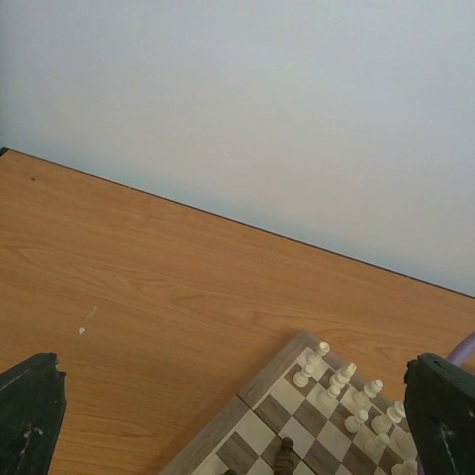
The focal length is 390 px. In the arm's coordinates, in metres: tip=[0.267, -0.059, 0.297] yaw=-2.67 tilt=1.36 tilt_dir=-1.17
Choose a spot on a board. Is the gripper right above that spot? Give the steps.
Board: at (271, 410)
Spot straight below the gripper: below the picture
Offset right in the picture ≈ 0.133 m
Offset up in the picture ≈ 0.151 m
Picture right, in the arm's axes = (cos(yaw), sin(yaw)) = (cos(-2.67), sin(-2.67)) = (-0.891, -0.454)
Picture up, in the arm's axes = (-sin(yaw), cos(yaw)) = (0.454, -0.891)
Move = offset right × picture right + offset up × picture up = 0.133 × (-0.891, -0.454) + 0.151 × (0.454, -0.891) = (-0.050, -0.195) m
Target = tip + move = (0.267, -0.059) + (-0.050, -0.195) = (0.217, -0.254) m
Length of the move = √((-0.050)² + (-0.195)²) = 0.201 m
Lined up (within 0.02 m)? 0.201 ≥ 0.02, so no
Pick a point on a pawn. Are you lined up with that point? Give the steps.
Pawn: at (355, 421)
Spot straight below the gripper: below the picture
Offset right in the picture ≈ 0.222 m
Offset up in the picture ≈ 0.149 m
Picture right, in the arm's axes = (cos(yaw), sin(yaw)) = (cos(-2.67), sin(-2.67)) = (-0.891, -0.454)
Picture up, in the arm's axes = (-sin(yaw), cos(yaw)) = (0.454, -0.891)
Move = offset right × picture right + offset up × picture up = 0.222 × (-0.891, -0.454) + 0.149 × (0.454, -0.891) = (-0.130, -0.234) m
Target = tip + move = (0.267, -0.059) + (-0.130, -0.234) = (0.137, -0.293) m
Length of the move = √((-0.130)² + (-0.234)²) = 0.268 m
Lined up (within 0.02 m)? 0.268 ≥ 0.02, so no
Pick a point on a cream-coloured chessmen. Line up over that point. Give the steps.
Cream-coloured chessmen: at (346, 371)
Spot straight below the gripper: below the picture
Offset right in the picture ≈ 0.212 m
Offset up in the picture ≈ 0.194 m
Picture right, in the arm's axes = (cos(yaw), sin(yaw)) = (cos(-2.67), sin(-2.67)) = (-0.891, -0.454)
Picture up, in the arm's axes = (-sin(yaw), cos(yaw)) = (0.454, -0.891)
Move = offset right × picture right + offset up × picture up = 0.212 × (-0.891, -0.454) + 0.194 × (0.454, -0.891) = (-0.101, -0.269) m
Target = tip + move = (0.267, -0.059) + (-0.101, -0.269) = (0.166, -0.328) m
Length of the move = √((-0.101)² + (-0.269)²) = 0.287 m
Lined up to begin with (within 0.02 m)? 0.287 ≥ 0.02, so no
